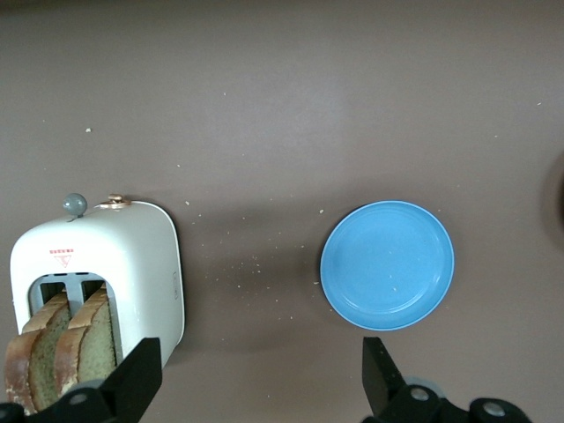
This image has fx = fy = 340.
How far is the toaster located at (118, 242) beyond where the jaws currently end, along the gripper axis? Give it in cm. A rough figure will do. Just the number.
18

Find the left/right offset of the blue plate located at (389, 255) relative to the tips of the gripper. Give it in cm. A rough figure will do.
right: 17

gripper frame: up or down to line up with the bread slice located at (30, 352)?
down

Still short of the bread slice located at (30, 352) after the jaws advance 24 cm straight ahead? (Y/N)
N

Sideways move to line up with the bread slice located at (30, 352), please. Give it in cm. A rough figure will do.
left: 21

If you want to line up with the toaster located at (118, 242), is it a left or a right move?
left

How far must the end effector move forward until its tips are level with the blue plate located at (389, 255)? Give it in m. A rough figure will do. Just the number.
0.35

